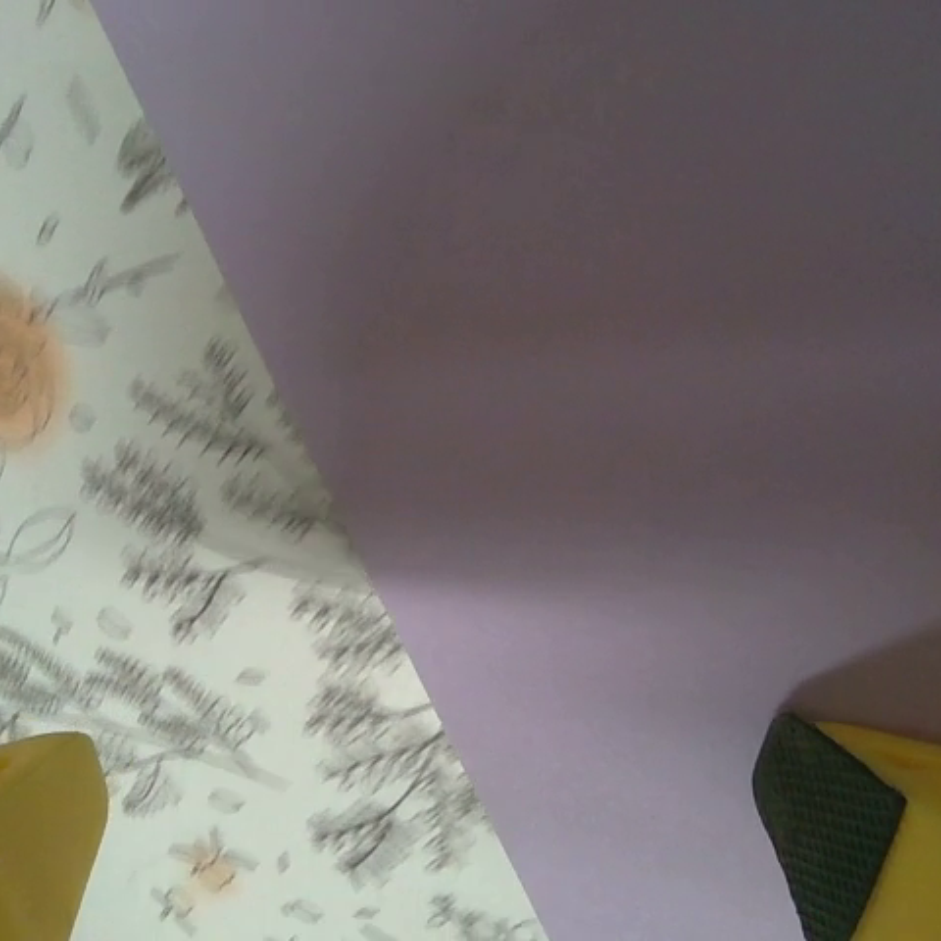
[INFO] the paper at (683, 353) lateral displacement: Right 1 inch
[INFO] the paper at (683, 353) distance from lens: 3 inches
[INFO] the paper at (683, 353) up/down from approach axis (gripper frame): Up 2 inches
